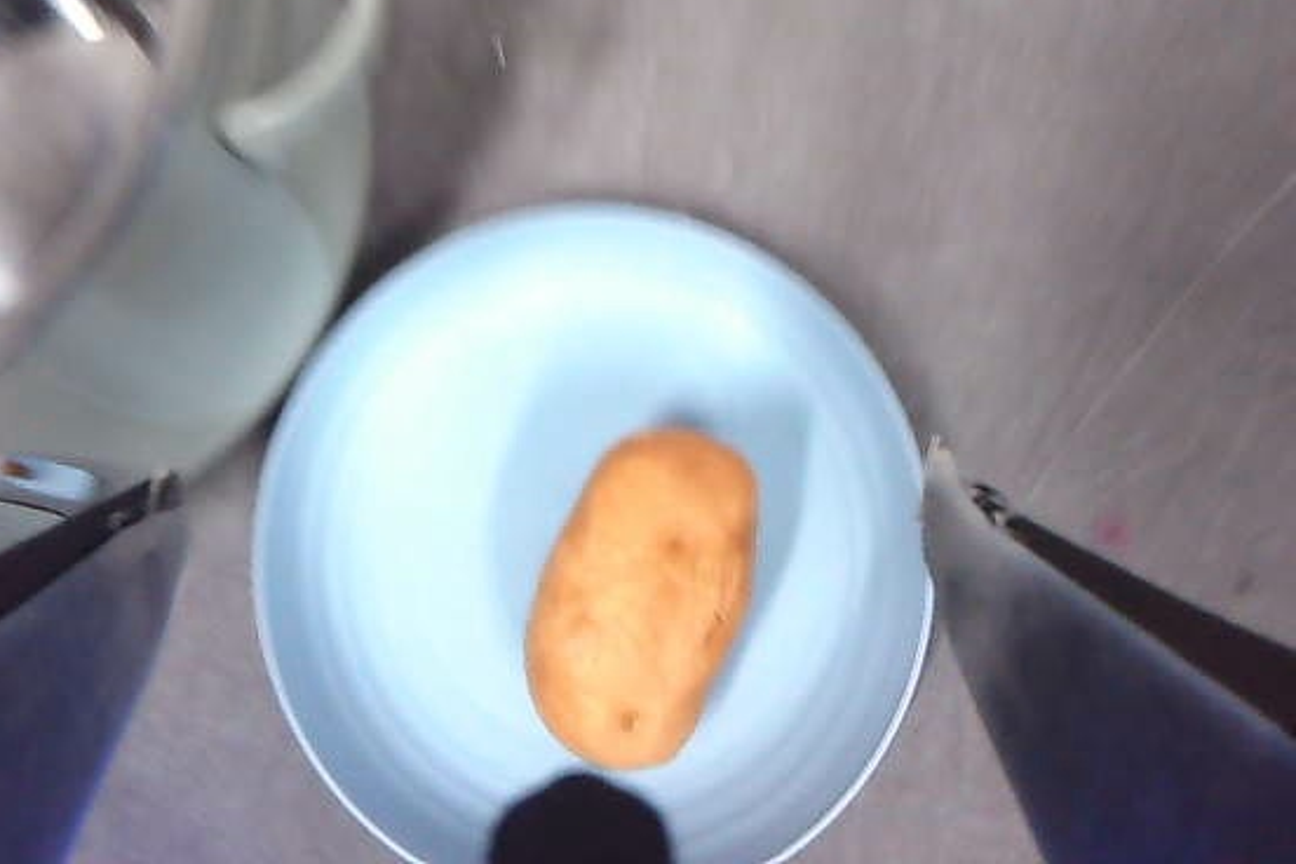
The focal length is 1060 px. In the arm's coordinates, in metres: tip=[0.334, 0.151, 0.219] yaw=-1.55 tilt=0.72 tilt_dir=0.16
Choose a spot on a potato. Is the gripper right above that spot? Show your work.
Potato: at (646, 581)
Going straight down, the gripper lands at: (628, 592)
Error right in the picture ~ 0.005 m
Error up in the picture ~ 0.003 m
Picture right, in the arm's axes = (cos(yaw), sin(yaw)) = (cos(-1.55), sin(-1.55)) = (0.021, -1.000)
Picture up, in the arm's axes = (-sin(yaw), cos(yaw)) = (1.000, 0.021)
Move = error right * picture right + error up * picture up = 0.005 * (0.021, -1.000) + 0.003 * (1.000, 0.021) = (0.003, -0.005) m
New position = tip + move = (0.334, 0.151) + (0.003, -0.005) = (0.337, 0.146) m
Distance to move = sqrt(0.003**2 + (-0.005)**2) = 0.006 m
Lined up (within 0.02 m)? 0.006 < 0.02, so yes
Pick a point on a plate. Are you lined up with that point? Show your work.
Plate: at (447, 423)
Going straight down, the gripper lands at: (628, 592)
Error right in the picture ~ -0.061 m
Error up in the picture ~ 0.057 m
Picture right, in the arm's axes = (cos(yaw), sin(yaw)) = (cos(-1.55), sin(-1.55)) = (0.021, -1.000)
Picture up, in the arm's axes = (-sin(yaw), cos(yaw)) = (1.000, 0.021)
Move = error right * picture right + error up * picture up = -0.061 * (0.021, -1.000) + 0.057 * (1.000, 0.021) = (0.056, 0.062) m
New position = tip + move = (0.334, 0.151) + (0.056, 0.062) = (0.390, 0.213) m
Distance to move = sqrt(0.056**2 + 0.062**2) = 0.084 m
Lined up (within 0.02 m)? 0.084 >= 0.02, so no
